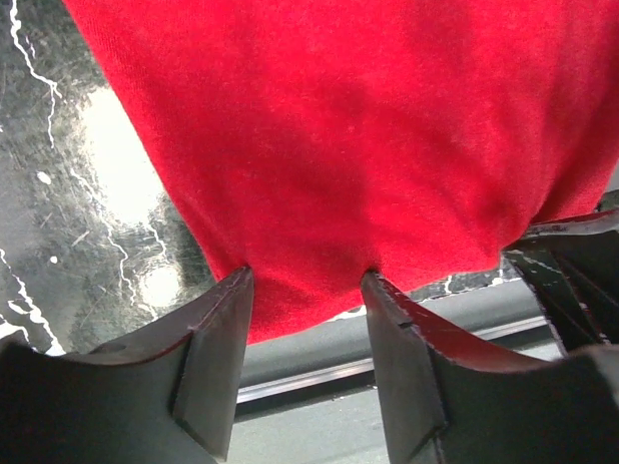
Prompt: depth of the spot at 56,201
[cm]
Response: 13.4

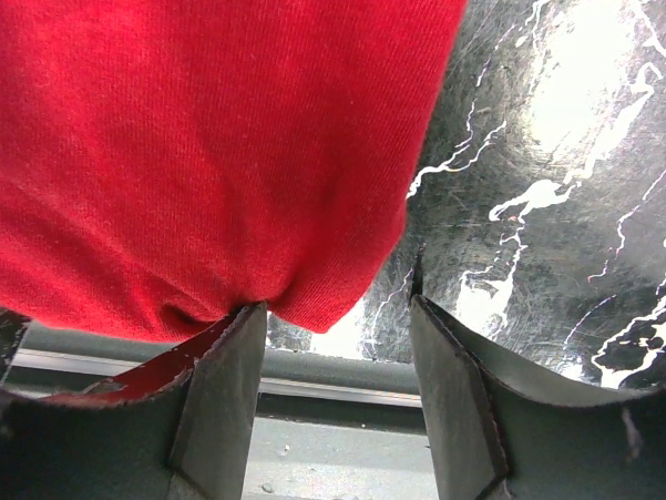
Prompt: depth of the spot at 232,378
[cm]
Response: 10.5

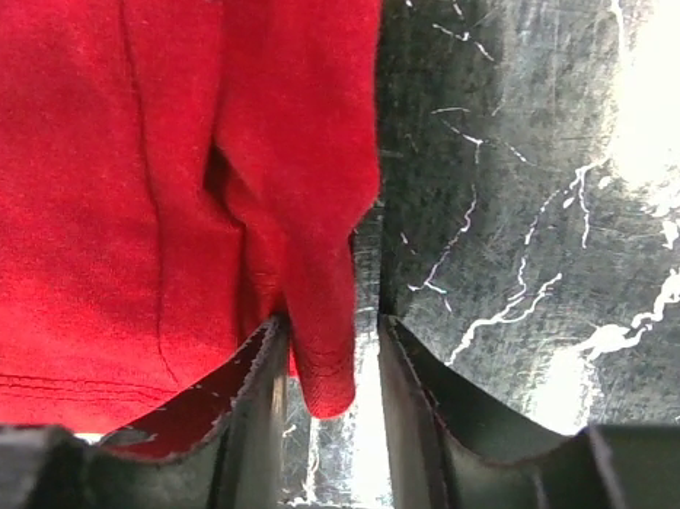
Prompt: depth of the spot at 430,106
[cm]
Response: 12.1

